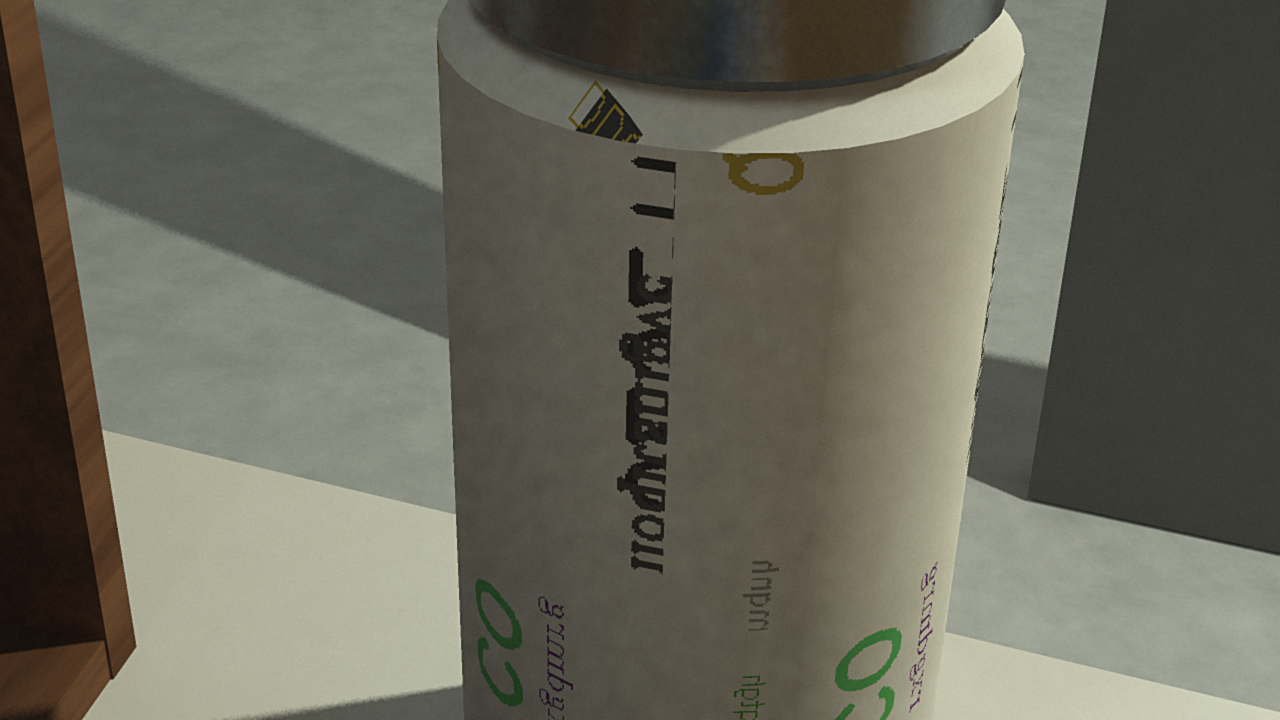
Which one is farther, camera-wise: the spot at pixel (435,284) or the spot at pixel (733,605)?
The spot at pixel (435,284)
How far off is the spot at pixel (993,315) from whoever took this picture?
1.954 m
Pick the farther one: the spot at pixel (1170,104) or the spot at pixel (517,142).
The spot at pixel (1170,104)
